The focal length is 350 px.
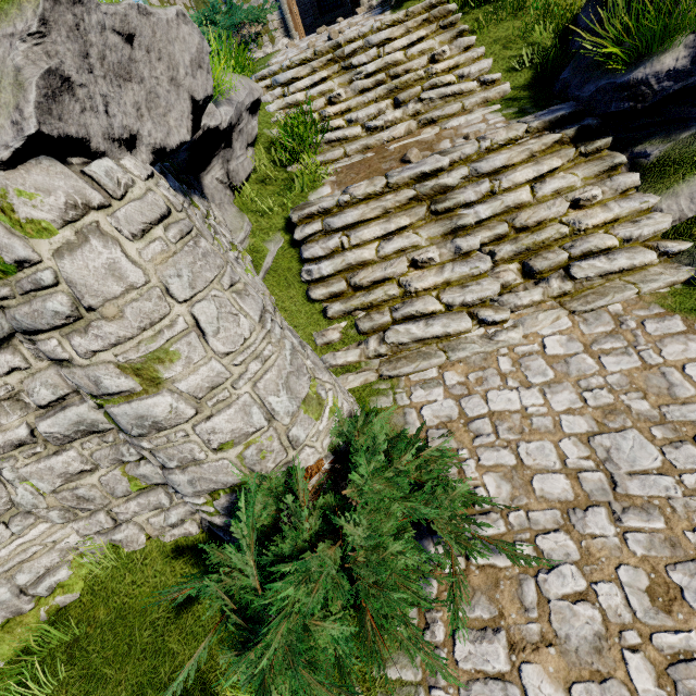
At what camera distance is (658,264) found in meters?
4.50

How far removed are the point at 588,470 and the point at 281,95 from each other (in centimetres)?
872

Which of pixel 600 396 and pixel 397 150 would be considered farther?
pixel 397 150

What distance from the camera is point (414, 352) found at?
15.3ft

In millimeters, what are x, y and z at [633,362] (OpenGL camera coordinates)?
(3177, -163, -3873)

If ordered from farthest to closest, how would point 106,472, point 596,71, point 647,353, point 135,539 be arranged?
point 596,71, point 647,353, point 135,539, point 106,472

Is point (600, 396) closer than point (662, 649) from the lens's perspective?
No

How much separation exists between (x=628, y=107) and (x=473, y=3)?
5112 millimetres

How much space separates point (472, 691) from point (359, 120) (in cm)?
820

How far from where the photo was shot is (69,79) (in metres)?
2.23

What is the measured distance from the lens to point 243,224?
5.80 m

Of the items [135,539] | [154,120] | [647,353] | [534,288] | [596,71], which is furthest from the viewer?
[596,71]

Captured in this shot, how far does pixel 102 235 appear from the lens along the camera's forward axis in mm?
2322

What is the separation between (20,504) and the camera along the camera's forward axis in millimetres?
3256

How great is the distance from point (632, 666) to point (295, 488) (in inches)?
102

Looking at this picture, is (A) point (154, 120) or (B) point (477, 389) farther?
(B) point (477, 389)

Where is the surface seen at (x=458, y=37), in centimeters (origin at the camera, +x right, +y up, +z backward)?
(224, 630, -706)

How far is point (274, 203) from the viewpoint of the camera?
620cm

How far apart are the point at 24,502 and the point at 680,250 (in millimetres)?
7785

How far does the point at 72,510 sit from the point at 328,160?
21.6ft

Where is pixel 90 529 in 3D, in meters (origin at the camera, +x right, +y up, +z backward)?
(-2.59, -1.82, -3.50)

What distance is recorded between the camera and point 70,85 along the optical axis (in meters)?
2.24

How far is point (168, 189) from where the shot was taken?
112 inches
